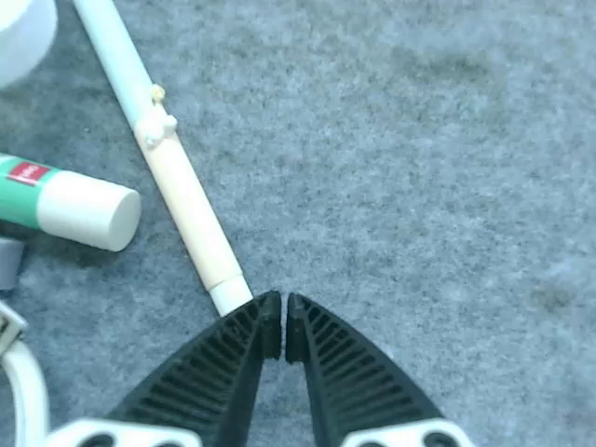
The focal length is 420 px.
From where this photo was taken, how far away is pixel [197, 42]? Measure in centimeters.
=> 14.7 centimetres
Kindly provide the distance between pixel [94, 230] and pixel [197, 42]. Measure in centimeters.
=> 7.4 centimetres
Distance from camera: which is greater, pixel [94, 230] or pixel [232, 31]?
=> pixel [232, 31]
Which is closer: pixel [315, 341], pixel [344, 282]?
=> pixel [315, 341]
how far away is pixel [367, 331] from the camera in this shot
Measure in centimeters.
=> 13.5 centimetres
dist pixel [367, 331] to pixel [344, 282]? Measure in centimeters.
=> 1.7 centimetres
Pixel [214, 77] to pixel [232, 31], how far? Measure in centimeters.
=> 1.8 centimetres
